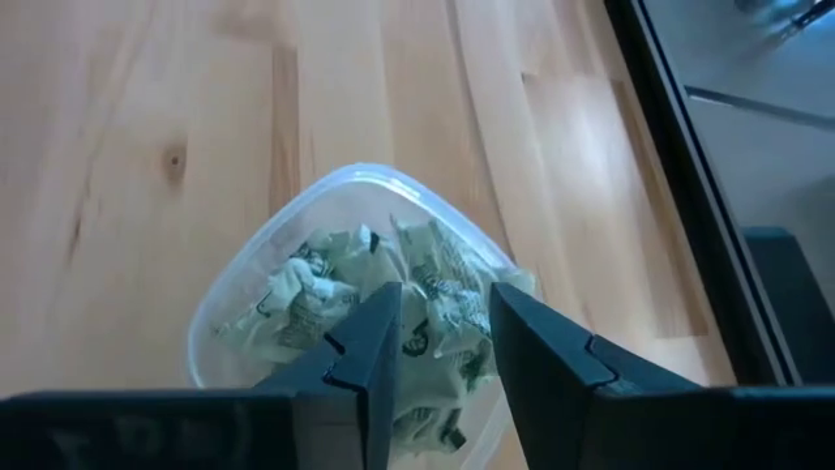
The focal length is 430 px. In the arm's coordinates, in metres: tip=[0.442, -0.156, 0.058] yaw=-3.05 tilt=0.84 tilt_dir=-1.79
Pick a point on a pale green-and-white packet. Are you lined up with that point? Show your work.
Pale green-and-white packet: pixel (343, 263)
Spot straight below the gripper: (448, 309)
Gap right in the picture ≈ -0.028 m
Gap up in the picture ≈ 0.013 m
Picture right, in the arm's axes = (cos(yaw), sin(yaw)) = (cos(-3.05), sin(-3.05)) = (-0.996, -0.091)
Picture up, in the arm's axes = (-sin(yaw), cos(yaw)) = (0.091, -0.996)
Move = gap right × picture right + gap up × picture up = -0.028 × (-0.996, -0.091) + 0.013 × (0.091, -0.996) = (0.029, -0.010) m
Target = tip + move = (0.442, -0.156) + (0.029, -0.010) = (0.471, -0.166) m
Distance to move = √(0.029² + (-0.010)²) = 0.031 m
Lined up (within 0.02 m)? 0.031 ≥ 0.02, so no
